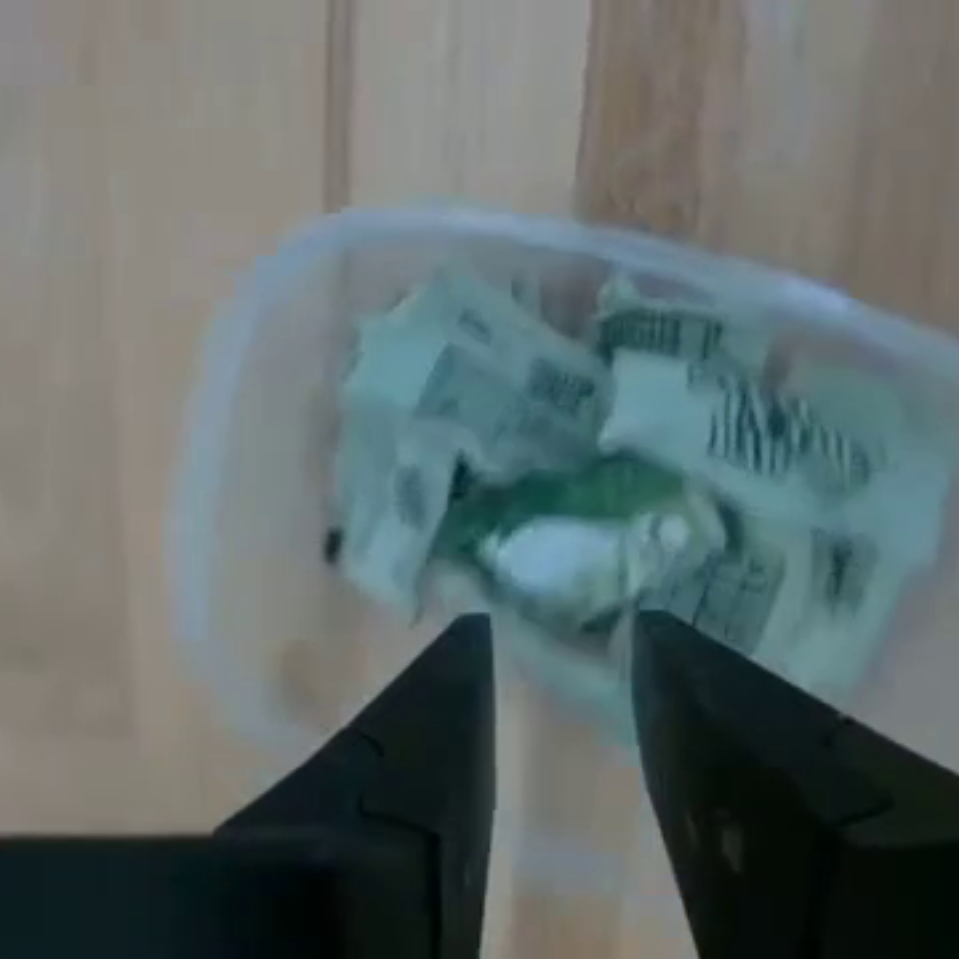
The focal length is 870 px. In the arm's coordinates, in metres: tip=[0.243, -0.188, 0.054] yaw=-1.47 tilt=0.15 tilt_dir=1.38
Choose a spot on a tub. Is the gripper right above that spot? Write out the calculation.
Tub: at (235, 400)
Where the gripper would land: (569, 535)
Error right in the image ≈ -0.070 m
Error up in the image ≈ 0.015 m
Image right, in the arm's axes = (cos(yaw), sin(yaw)) = (cos(-1.47), sin(-1.47)) = (0.101, -0.995)
Image up, in the arm's axes = (-sin(yaw), cos(yaw)) = (0.995, 0.101)
Move = error right × image right + error up × image up = -0.070 × (0.101, -0.995) + 0.015 × (0.995, 0.101) = (0.008, 0.071) m
Goal = tip + move = (0.243, -0.188) + (0.008, 0.071) = (0.251, -0.117) m
Length of the move = √(0.008² + 0.071²) = 0.071 m
Lined up (within 0.02 m)? 0.071 ≥ 0.02, so no
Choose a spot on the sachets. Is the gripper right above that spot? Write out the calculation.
Sachets: at (685, 424)
Where the gripper would land: (569, 535)
Error right in the image ≈ 0.018 m
Error up in the image ≈ 0.018 m
Image right, in the arm's axes = (cos(yaw), sin(yaw)) = (cos(-1.47), sin(-1.47)) = (0.101, -0.995)
Image up, in the arm's axes = (-sin(yaw), cos(yaw)) = (0.995, 0.101)
Move = error right × image right + error up × image up = 0.018 × (0.101, -0.995) + 0.018 × (0.995, 0.101) = (0.020, -0.016) m
Goal = tip + move = (0.243, -0.188) + (0.020, -0.016) = (0.263, -0.204) m
Length of the move = √(0.020² + (-0.016)²) = 0.026 m
Lined up (within 0.02 m)? 0.026 ≥ 0.02, so no
